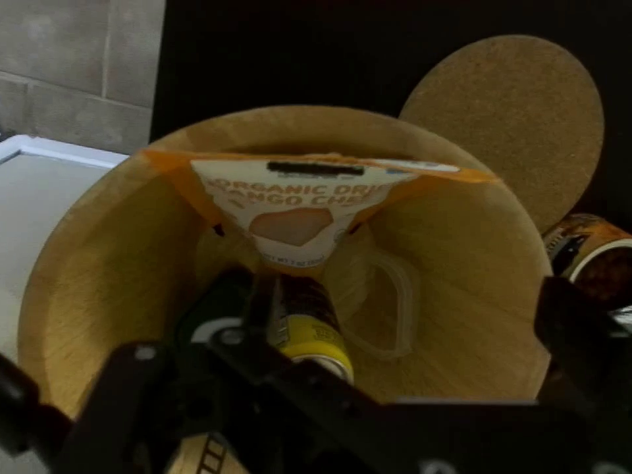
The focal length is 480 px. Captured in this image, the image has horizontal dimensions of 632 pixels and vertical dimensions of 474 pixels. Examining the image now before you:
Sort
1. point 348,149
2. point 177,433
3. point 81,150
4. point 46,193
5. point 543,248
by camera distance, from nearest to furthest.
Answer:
point 177,433 < point 348,149 < point 543,248 < point 46,193 < point 81,150

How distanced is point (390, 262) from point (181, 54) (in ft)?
0.722

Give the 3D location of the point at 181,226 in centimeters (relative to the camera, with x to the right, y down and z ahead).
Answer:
(-10.0, -0.8, 35.8)

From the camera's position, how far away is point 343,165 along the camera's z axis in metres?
0.216

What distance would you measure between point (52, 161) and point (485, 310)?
928 millimetres

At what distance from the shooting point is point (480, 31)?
14.51 inches

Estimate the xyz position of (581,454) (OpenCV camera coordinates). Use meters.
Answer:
(0.041, 0.033, 0.074)

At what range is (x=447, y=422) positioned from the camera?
9.0 centimetres

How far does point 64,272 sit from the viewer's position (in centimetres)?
24.6

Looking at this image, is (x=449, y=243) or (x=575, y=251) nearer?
(x=449, y=243)

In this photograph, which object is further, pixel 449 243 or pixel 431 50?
pixel 431 50

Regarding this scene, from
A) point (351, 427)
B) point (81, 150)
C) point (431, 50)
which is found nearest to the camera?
point (351, 427)

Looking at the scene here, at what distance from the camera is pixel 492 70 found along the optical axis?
1.234 ft

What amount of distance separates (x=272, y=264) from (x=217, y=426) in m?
0.230

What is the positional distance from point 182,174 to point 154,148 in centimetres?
2.5

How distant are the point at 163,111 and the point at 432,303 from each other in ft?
0.821

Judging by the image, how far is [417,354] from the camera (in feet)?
1.250

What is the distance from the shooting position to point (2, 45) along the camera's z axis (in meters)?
0.975

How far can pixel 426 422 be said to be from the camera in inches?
3.42

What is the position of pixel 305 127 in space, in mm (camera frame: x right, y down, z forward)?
(-5, -50, 221)

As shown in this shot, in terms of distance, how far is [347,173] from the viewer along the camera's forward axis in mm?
222

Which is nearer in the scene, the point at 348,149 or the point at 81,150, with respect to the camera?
the point at 348,149

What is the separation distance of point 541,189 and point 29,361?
0.402 meters
